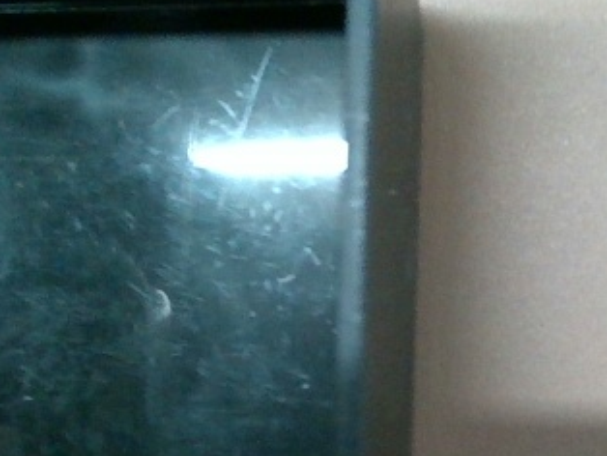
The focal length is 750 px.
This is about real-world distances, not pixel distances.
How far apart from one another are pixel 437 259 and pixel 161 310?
8.0 centimetres

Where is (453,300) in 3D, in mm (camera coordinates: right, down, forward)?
(40, 19, 197)

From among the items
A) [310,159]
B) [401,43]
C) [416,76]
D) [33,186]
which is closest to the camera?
[401,43]

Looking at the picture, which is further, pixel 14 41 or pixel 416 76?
pixel 14 41

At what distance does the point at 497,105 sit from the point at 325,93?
0.05m

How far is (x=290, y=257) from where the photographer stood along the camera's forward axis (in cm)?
21.1

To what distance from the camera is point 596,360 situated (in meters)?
0.18

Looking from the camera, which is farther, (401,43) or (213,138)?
(213,138)

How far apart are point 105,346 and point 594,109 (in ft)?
0.50

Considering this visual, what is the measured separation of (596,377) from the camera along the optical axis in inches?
7.20

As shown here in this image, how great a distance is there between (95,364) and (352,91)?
14.3 cm

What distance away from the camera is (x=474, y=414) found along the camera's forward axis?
0.628 ft

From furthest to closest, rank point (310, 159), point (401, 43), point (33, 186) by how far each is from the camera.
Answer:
point (33, 186)
point (310, 159)
point (401, 43)

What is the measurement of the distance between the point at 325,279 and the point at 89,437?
8.3 cm

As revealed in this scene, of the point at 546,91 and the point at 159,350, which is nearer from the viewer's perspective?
the point at 546,91

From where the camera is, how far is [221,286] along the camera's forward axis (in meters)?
0.22

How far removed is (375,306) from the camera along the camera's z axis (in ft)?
0.40

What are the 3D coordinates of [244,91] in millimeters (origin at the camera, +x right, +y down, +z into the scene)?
(-15, -37, 220)

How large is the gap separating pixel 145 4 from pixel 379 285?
13.9cm

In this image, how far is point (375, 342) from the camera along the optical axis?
12.3 cm

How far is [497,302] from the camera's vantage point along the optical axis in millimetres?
193

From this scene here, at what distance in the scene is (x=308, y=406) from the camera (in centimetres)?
20.6

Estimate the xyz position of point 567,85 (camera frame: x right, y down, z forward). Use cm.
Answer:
(7.0, -3.8, 19.4)
